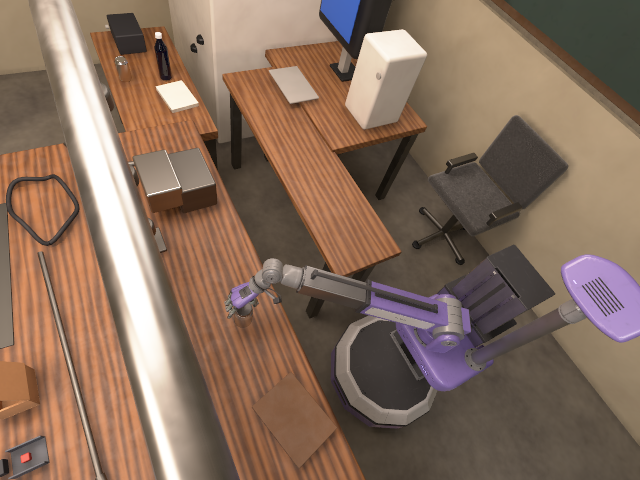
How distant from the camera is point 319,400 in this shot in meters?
1.35

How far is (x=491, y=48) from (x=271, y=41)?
140.1cm

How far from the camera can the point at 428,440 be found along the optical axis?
210.4 cm

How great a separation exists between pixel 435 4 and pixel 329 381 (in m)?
2.62

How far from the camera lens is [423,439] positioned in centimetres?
210.2

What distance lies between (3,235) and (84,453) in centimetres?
89.3

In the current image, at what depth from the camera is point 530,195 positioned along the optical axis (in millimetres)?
2333

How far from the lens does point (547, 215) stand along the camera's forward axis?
237.1cm

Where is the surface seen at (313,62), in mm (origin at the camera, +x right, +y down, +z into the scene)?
(-43, -1185, 2501)

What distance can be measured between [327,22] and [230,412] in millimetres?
2156

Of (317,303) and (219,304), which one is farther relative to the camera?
(317,303)

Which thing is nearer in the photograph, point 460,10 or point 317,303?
point 317,303

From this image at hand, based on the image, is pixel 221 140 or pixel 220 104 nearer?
pixel 220 104

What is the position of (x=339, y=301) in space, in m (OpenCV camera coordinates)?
(0.068, 0.214, 1.305)

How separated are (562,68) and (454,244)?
1258 millimetres

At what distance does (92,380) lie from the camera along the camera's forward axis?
1.26 m

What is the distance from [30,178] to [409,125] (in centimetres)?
198.5

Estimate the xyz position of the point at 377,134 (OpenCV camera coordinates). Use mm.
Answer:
(343, -630, 2237)

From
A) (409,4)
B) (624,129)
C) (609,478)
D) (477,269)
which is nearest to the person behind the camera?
(477,269)

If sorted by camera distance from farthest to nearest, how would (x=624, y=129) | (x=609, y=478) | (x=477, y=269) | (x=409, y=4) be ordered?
1. (x=409, y=4)
2. (x=609, y=478)
3. (x=624, y=129)
4. (x=477, y=269)

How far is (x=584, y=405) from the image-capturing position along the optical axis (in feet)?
7.82

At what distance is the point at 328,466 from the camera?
1.25 m

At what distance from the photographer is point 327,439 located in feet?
4.24
